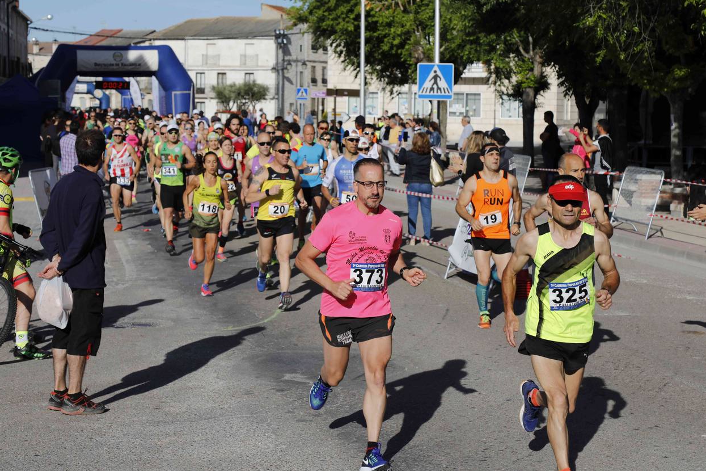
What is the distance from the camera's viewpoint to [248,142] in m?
20.1

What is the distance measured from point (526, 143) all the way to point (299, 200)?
21228mm

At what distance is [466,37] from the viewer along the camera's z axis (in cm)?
3208

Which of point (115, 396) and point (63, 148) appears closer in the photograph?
point (115, 396)

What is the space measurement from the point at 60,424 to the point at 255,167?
676 cm

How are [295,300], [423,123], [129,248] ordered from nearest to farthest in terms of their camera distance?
[295,300], [129,248], [423,123]

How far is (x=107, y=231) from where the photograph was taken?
57.9ft

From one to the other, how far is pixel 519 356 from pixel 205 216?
15.9 feet

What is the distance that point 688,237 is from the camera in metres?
16.4

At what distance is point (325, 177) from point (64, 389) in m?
7.52

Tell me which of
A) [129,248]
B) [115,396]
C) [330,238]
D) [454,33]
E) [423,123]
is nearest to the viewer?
[330,238]

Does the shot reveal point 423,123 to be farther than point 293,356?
Yes

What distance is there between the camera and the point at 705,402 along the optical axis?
7070 millimetres

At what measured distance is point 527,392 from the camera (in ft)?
19.2

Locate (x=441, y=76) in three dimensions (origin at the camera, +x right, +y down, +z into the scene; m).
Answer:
(2.17, -3.90, 23.69)

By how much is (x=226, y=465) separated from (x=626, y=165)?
20545 mm

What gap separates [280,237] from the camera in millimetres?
11163

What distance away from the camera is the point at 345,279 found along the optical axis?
5958mm

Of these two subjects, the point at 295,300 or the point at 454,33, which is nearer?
the point at 295,300

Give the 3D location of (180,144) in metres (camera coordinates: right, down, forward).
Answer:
(-2.82, -1.47, 15.70)

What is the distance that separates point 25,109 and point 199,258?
2731 cm

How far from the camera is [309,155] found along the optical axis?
15.0 metres

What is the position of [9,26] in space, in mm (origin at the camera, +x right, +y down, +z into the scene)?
(-23405, -14193, 65612)
